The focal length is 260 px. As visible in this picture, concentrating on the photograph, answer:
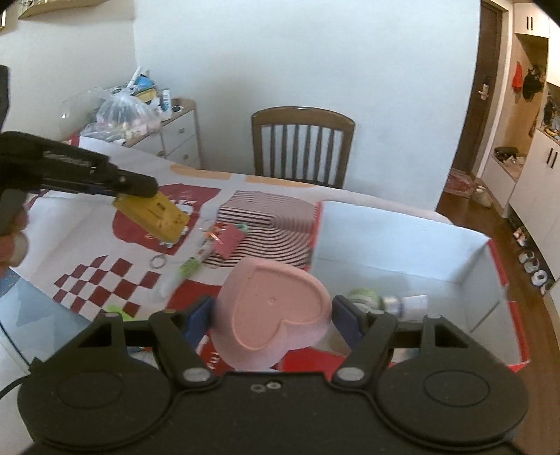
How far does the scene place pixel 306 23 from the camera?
0.79 meters

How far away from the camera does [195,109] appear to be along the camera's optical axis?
1135 millimetres

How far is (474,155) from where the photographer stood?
217.8 cm

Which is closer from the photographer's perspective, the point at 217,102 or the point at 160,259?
the point at 160,259

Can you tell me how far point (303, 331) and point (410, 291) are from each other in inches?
12.39

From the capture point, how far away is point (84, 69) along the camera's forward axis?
2.307 feet

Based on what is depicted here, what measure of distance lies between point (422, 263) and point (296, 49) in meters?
0.98

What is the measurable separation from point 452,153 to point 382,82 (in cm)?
48.4

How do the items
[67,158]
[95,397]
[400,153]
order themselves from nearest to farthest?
[95,397]
[67,158]
[400,153]

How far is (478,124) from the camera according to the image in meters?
1.95

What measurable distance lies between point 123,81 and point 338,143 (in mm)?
1108

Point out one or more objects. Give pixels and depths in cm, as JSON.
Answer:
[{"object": "pink heart-shaped dish", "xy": [273, 312], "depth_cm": 11.8}, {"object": "table", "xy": [88, 242], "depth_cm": 43.7}]

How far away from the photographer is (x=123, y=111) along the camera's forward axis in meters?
0.75

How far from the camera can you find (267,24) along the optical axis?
0.82 m

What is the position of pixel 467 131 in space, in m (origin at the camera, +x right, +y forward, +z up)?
(2.056, 2.046, 1.154)

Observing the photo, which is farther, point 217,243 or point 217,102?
point 217,102

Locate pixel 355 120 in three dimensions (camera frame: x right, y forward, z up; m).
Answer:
(0.355, 1.029, 0.524)

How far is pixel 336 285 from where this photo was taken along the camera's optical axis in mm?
372
